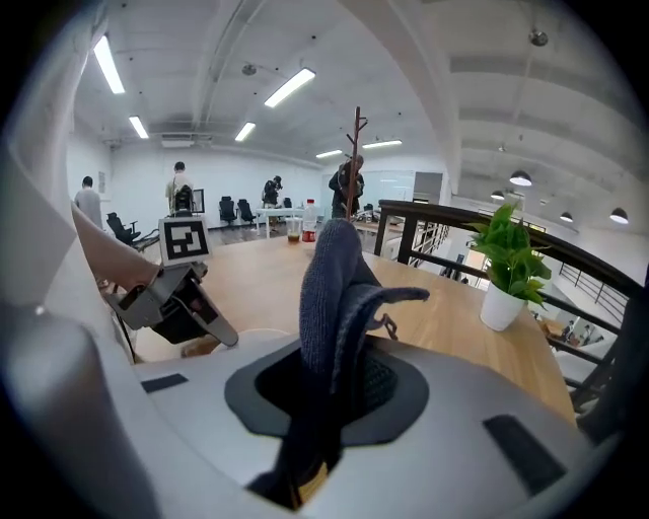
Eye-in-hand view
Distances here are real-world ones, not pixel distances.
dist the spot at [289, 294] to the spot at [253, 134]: 580 cm.
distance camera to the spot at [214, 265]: 45 cm.
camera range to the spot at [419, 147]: 357 cm.
